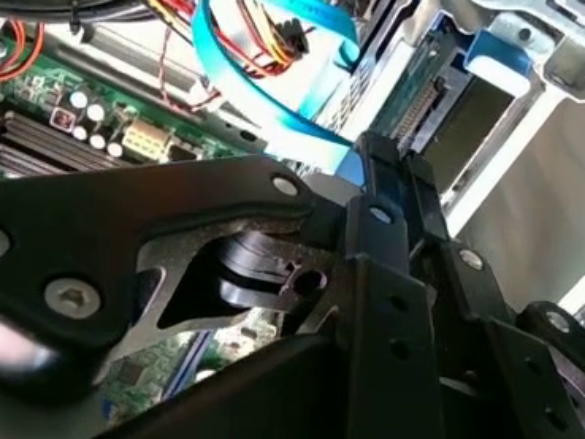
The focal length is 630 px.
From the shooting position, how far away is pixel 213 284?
0.370 ft

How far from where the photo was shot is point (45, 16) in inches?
9.96

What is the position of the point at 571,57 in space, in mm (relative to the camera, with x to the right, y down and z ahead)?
(72, -42, 155)

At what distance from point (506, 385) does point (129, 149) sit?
0.275m

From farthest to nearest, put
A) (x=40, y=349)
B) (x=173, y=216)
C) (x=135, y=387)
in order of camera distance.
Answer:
1. (x=135, y=387)
2. (x=173, y=216)
3. (x=40, y=349)

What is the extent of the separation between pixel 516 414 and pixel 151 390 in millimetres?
383

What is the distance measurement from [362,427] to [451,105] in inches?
4.52

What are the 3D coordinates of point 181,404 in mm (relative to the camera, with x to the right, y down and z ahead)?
(-13, 22, 74)

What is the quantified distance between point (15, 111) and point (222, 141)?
10.3cm

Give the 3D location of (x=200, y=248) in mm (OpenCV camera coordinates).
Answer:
(-15, 5, 109)

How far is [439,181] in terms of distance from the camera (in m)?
0.177

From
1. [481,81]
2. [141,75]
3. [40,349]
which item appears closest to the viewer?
[40,349]

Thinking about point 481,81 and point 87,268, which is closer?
point 87,268

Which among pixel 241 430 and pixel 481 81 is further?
pixel 481 81

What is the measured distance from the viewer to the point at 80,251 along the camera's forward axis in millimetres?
81

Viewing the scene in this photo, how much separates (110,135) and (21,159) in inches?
1.95

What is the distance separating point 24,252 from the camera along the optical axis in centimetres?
7.7

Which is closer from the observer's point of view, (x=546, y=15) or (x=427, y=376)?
(x=427, y=376)

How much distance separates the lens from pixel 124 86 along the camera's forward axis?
323mm

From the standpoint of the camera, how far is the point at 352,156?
0.150 metres

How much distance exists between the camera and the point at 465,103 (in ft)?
0.537

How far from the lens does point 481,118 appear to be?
166mm

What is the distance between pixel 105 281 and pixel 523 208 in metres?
0.231
